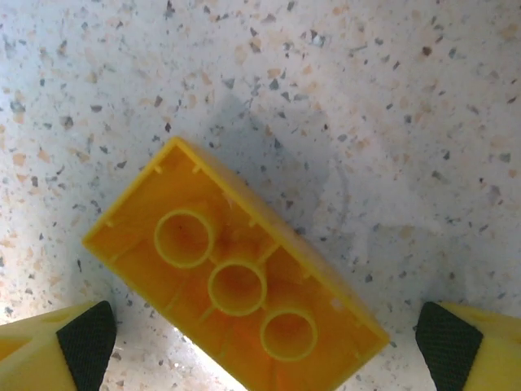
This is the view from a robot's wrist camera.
Operator: What's the distance to the yellow brick at [232, 285] from the camera position? No need to be exact.
Robot: 7 cm
Operator: Tell me whether the hand should shift up or down, as the wrist camera sees it, to point at the yellow brick at [232, 285].
Robot: up
